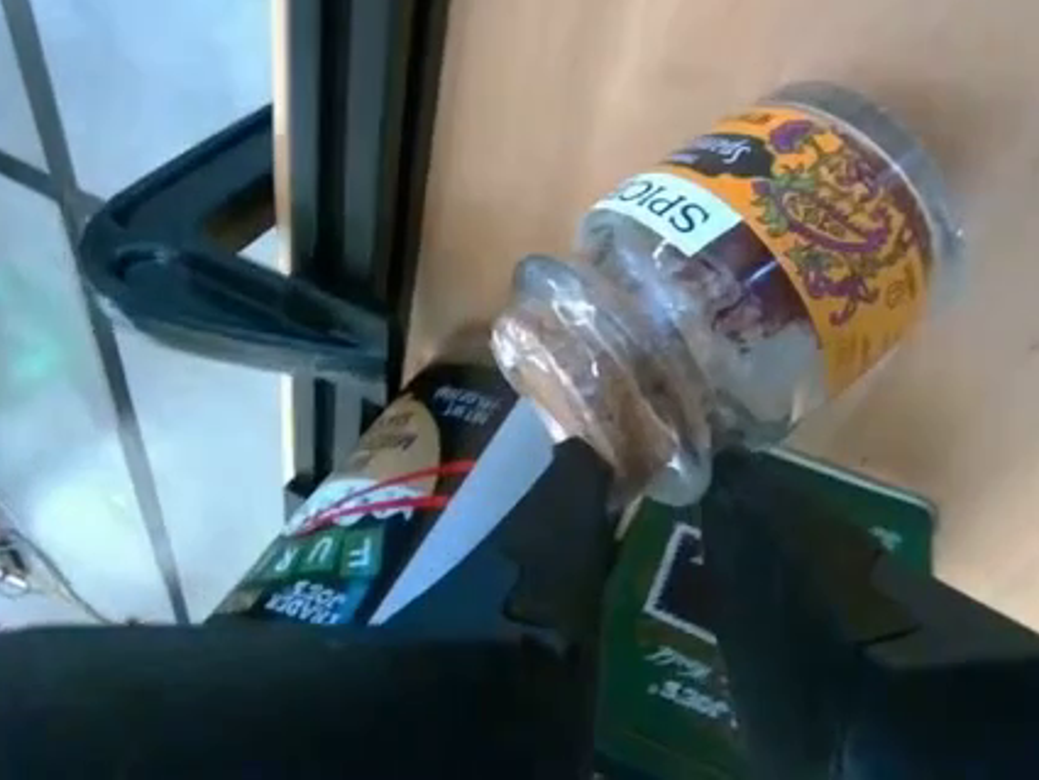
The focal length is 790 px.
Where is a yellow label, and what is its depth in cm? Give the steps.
Location: (803, 177)
Edges: (737, 115), (903, 333)
Size in the image = √((903 - 737)² + (333 - 115)²) = 274 px
True size ≈ 4.0 cm
Depth = focal length × true size / size in the image = 790 × 4.0 / 274 = 11.5 cm
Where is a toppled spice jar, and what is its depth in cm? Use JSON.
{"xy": [746, 279], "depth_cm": 10.1}
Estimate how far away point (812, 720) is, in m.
0.066
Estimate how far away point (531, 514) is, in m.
0.082
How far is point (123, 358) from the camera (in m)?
1.946
